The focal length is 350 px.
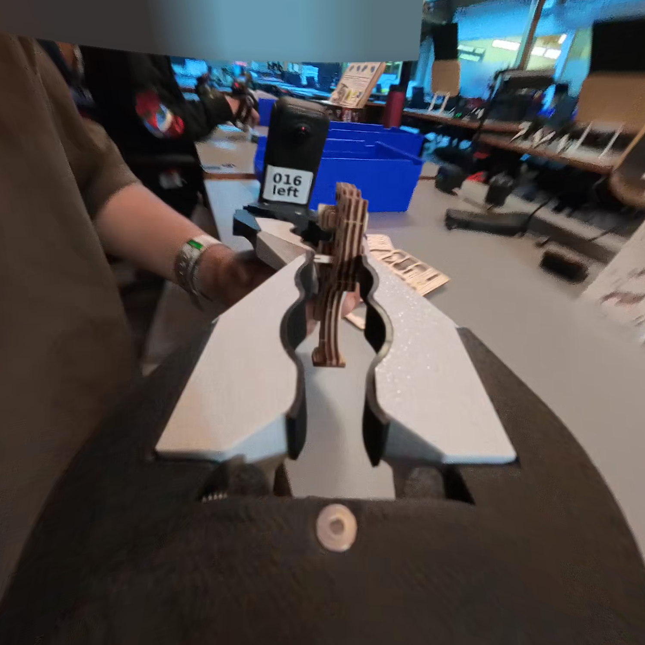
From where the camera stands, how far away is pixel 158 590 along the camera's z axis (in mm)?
49

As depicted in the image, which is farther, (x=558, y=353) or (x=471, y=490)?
(x=558, y=353)

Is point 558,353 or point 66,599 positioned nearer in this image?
point 66,599

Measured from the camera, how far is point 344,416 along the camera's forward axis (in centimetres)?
27.4

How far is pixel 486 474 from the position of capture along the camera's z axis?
2.46 inches

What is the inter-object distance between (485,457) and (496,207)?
863 millimetres

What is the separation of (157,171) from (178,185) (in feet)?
0.230

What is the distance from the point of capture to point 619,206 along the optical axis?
5.207 ft

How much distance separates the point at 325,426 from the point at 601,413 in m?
0.236

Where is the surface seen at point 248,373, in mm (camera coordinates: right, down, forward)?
(-17, 11, 82)

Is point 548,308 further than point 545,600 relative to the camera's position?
Yes

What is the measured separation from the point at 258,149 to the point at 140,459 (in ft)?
2.501

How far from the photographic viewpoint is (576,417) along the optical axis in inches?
11.43

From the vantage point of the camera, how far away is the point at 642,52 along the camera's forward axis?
4.287ft

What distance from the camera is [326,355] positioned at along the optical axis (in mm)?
168

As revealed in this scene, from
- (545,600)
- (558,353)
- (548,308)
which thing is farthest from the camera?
(548,308)

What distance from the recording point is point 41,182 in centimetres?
22.9

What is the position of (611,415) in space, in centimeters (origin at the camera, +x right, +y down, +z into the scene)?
(24.5, 7.7, 29.4)

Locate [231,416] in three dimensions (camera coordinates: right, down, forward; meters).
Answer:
(-0.018, 0.018, 0.073)

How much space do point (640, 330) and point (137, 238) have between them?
559 mm

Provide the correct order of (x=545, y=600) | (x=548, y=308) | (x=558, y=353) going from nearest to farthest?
1. (x=545, y=600)
2. (x=558, y=353)
3. (x=548, y=308)

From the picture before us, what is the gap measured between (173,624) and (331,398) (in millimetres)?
243

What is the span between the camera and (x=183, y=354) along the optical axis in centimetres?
8.7
